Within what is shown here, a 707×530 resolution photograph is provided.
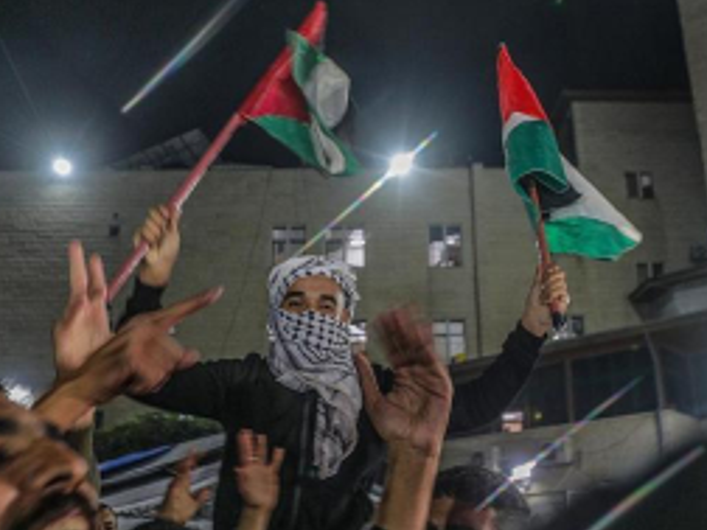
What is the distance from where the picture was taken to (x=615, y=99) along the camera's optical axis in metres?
29.3

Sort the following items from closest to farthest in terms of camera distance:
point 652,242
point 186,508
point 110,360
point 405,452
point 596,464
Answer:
point 405,452, point 110,360, point 186,508, point 596,464, point 652,242

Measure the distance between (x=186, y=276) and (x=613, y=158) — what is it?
15.5 metres

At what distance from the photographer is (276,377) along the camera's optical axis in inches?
118

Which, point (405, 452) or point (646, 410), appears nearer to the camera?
point (405, 452)

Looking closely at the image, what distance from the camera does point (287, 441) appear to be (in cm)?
279

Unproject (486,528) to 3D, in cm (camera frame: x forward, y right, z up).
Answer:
(375, 63, -126)

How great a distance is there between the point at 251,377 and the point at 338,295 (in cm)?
62

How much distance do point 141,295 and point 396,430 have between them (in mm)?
1683

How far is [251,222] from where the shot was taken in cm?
2897

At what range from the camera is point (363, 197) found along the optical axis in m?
29.4

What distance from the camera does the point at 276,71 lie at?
546 cm

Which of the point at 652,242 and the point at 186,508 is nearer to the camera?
the point at 186,508

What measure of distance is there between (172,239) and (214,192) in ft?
86.2

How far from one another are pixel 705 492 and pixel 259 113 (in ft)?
16.8

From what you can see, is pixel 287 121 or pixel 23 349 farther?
pixel 23 349

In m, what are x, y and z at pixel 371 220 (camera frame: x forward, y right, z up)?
(29.12, 0.64, 1.57)

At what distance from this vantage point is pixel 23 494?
4.76ft

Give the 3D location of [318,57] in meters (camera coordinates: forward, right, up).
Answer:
(5.57, -0.24, 1.40)

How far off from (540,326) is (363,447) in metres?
1.01

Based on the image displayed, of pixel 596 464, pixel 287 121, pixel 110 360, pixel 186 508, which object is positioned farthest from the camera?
pixel 596 464

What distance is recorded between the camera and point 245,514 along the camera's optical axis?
2.27 m

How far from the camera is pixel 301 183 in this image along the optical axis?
2932 centimetres
